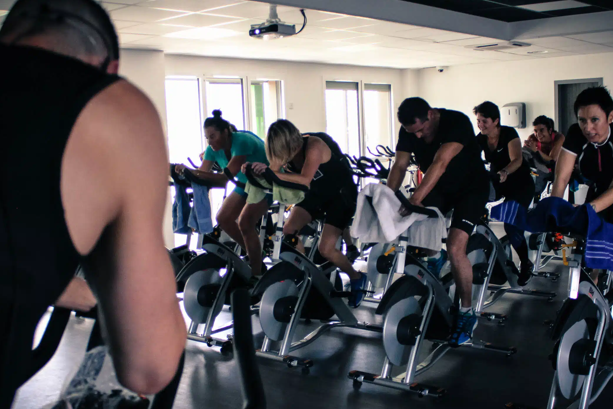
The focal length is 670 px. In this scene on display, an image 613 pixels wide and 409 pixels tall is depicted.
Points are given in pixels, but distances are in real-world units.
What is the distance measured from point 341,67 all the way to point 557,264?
277 inches

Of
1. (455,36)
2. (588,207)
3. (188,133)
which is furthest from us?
(188,133)

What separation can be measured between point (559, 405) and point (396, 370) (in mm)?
964

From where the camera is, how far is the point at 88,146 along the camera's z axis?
1.97 ft

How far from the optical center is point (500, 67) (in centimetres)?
1270

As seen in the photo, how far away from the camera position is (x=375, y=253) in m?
5.20

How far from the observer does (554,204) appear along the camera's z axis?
295 centimetres

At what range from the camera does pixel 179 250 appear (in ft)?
16.3

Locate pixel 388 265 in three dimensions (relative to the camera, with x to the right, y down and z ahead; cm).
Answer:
(63, 47, 515)

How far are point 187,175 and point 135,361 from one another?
160 inches

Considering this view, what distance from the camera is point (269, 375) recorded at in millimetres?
3798

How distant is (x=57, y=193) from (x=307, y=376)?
333 centimetres

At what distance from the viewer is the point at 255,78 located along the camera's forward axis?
11.4 meters

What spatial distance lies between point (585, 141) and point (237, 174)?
8.21 ft

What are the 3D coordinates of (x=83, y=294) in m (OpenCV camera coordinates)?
(-0.29, 0.12, 0.88)

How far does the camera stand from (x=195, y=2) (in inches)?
243

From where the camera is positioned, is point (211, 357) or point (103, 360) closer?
point (103, 360)

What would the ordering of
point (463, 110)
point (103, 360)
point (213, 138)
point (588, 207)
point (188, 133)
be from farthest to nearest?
point (463, 110), point (188, 133), point (213, 138), point (588, 207), point (103, 360)

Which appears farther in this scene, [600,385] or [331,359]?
[331,359]

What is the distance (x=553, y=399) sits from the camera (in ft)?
9.77

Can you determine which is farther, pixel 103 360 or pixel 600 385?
pixel 600 385

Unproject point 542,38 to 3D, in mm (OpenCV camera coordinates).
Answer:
(3389, -2372, 9694)

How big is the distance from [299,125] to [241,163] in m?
7.46
